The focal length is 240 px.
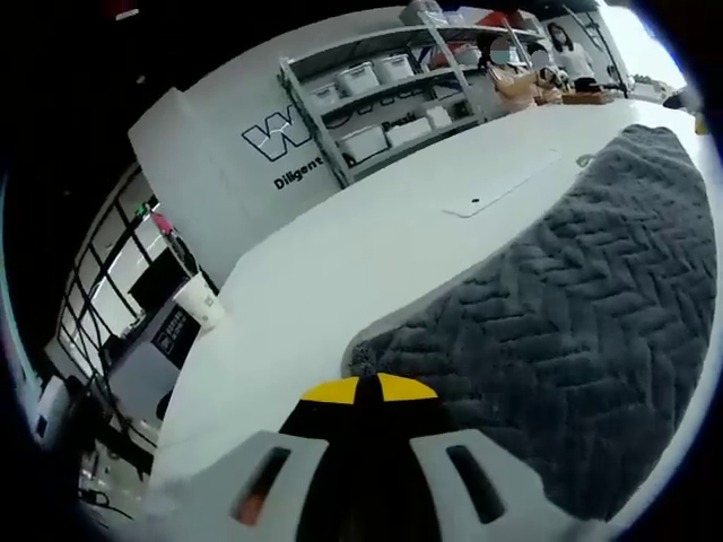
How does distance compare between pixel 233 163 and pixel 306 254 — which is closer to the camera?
pixel 306 254

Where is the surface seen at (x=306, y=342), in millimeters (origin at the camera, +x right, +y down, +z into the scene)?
(-51, 61, 196)

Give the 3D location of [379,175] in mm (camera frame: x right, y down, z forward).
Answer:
(40, -299, 705)

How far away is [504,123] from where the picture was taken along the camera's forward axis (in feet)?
2.168

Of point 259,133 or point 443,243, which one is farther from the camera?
point 259,133

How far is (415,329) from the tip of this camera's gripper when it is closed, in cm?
3.6

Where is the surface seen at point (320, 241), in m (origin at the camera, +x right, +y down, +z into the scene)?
(-0.082, -0.054, 0.419)

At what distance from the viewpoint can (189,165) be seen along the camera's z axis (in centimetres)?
172.9

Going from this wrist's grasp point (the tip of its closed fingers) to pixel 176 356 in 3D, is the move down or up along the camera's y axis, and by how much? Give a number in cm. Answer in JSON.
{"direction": "down", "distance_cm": 58.6}

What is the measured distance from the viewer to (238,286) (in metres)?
0.467

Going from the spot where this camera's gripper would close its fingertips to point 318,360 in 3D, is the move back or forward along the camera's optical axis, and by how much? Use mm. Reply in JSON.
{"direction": "forward", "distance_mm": 46}

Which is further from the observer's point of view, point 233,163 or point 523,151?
point 233,163

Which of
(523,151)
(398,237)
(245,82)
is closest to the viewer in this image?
(398,237)

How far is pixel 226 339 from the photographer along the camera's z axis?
28.2 centimetres

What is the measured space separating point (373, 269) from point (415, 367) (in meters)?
0.140

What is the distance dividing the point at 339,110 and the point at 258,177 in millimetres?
1027

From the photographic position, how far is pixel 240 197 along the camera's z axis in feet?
6.806

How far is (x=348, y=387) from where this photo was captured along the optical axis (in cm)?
9.0

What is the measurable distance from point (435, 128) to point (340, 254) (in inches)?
93.06

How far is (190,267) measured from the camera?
6.176 feet

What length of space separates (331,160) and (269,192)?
27.39 inches

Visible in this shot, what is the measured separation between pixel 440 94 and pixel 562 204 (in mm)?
2992

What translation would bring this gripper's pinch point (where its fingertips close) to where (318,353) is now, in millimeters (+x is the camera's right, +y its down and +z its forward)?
(-35, 14, 52)

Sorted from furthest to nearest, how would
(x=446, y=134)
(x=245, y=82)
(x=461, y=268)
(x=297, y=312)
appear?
(x=446, y=134)
(x=245, y=82)
(x=297, y=312)
(x=461, y=268)

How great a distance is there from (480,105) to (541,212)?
2416mm

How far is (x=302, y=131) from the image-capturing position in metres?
2.040

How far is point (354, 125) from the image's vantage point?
215.9 cm
